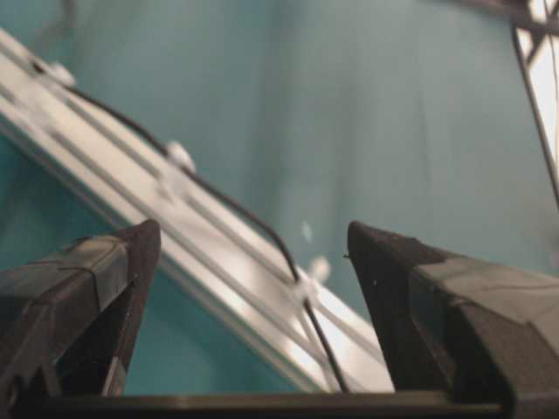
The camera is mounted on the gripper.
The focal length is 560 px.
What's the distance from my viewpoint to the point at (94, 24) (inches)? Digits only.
20.7
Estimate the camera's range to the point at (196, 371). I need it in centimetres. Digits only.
36.1
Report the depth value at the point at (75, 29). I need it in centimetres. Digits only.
51.5
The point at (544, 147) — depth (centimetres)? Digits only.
58.0
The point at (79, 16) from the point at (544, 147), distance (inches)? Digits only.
19.1
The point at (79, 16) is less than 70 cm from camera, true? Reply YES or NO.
YES
